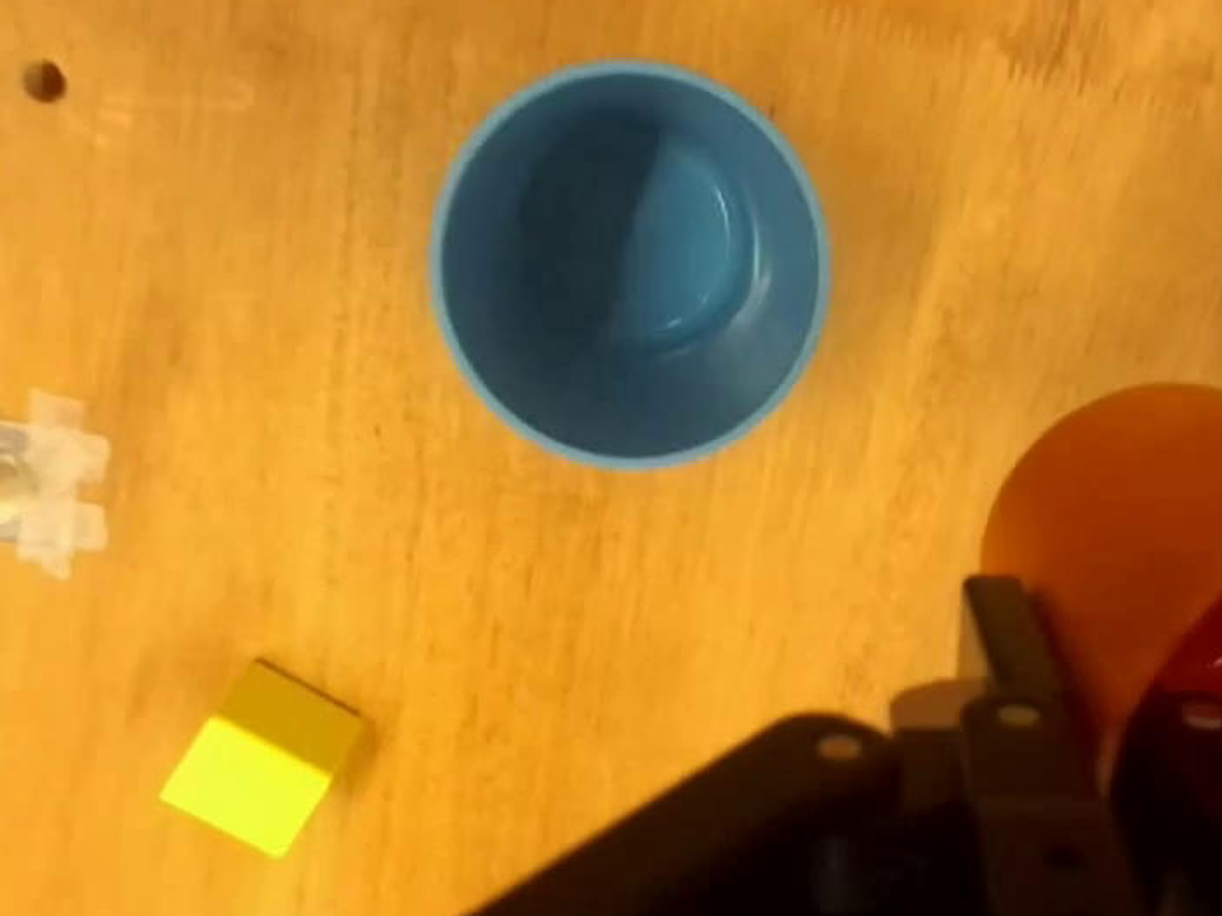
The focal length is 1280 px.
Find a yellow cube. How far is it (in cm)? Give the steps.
Location: (247, 784)
Edge pixels: (206, 725), (322, 795)
Size in the image = √((322 - 206)² + (795 - 725)²) = 135 px
Real size ≈ 3.4 cm
Depth = focal length · real size / size in the image = 1280 · 3.4 / 135 = 32.2 cm
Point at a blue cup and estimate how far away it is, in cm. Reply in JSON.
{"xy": [626, 237], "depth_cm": 32.2}
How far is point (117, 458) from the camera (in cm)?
32.7
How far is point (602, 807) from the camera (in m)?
0.373
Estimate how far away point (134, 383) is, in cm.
32.2
